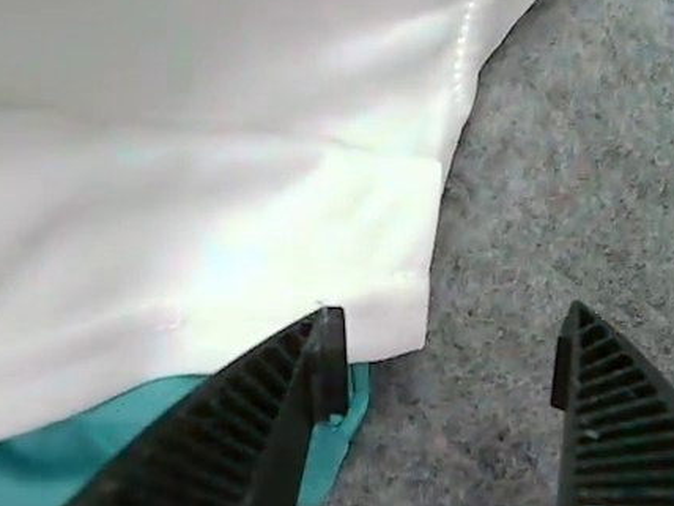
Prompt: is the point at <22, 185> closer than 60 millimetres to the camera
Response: no

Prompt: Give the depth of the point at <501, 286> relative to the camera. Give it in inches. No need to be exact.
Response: ~7 inches

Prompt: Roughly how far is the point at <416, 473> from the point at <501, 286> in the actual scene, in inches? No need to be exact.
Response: ~2 inches

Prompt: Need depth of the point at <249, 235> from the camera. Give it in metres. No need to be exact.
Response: ~0.14 metres

